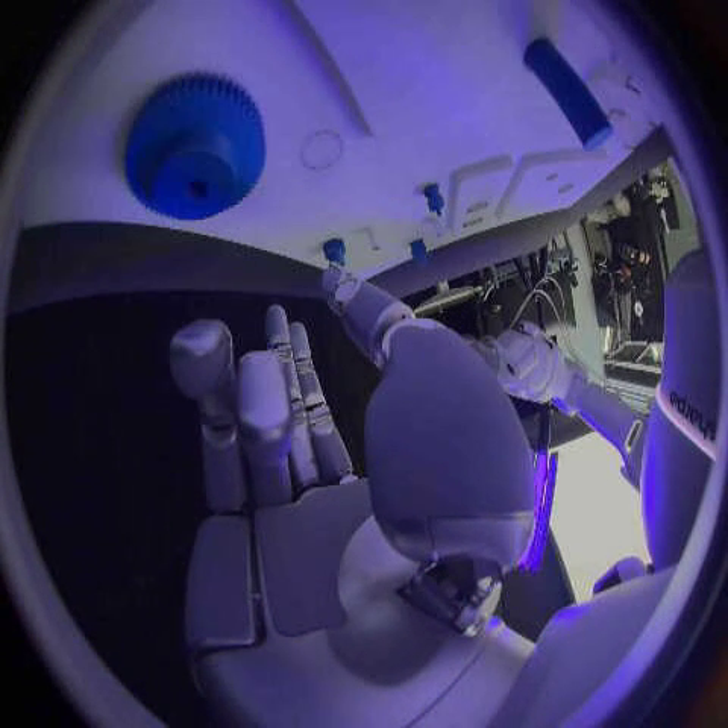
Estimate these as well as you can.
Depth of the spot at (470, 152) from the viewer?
Somewhere near 4.1 in.
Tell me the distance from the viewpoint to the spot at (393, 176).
Close to 4.8 in.
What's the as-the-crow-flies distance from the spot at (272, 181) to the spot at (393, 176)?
3.3 in
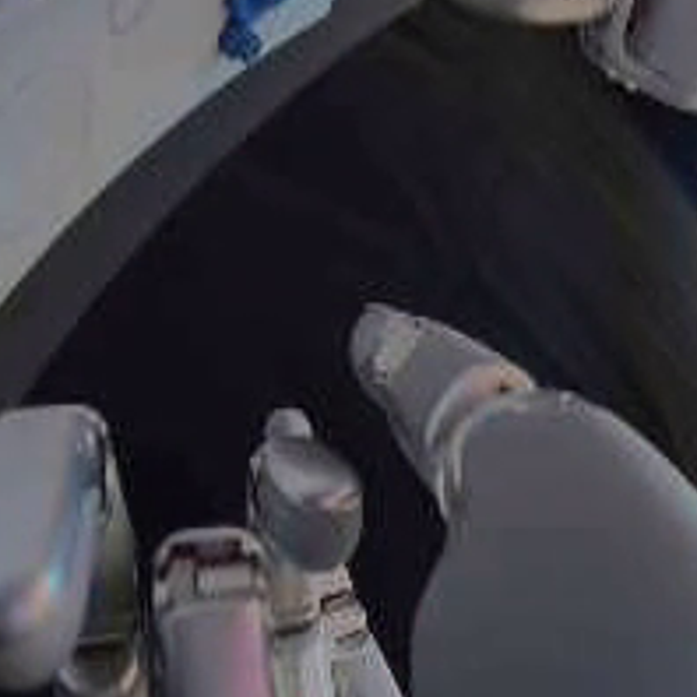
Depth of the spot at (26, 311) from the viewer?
Somewhere near 9.5 in.
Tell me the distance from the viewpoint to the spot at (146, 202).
Close to 13.0 in.
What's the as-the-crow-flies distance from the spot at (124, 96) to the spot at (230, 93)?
5.7 in
